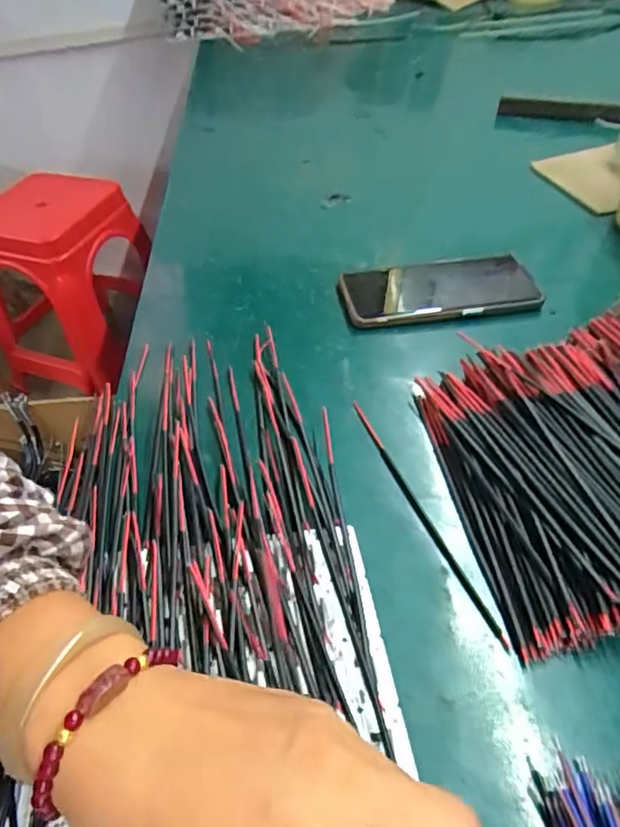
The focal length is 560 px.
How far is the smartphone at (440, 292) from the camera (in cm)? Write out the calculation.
Opposite edges: (340, 305), (535, 282)
True size across the view ≈ 17.4 cm
Apparent size = √((535 - 340)² + (305 - 282)²) = 196 px
Distance = focal length × true size / apparent size = 560 × 17.4 / 196 = 49.7 cm
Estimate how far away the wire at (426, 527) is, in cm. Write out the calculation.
Opposite edges: (354, 408), (509, 653)
True size across the view ≈ 18.2 cm
Apparent size = √((509 - 354)² + (653 - 408)²) = 290 px
Distance = focal length × true size / apparent size = 560 × 18.2 / 290 = 35.1 cm
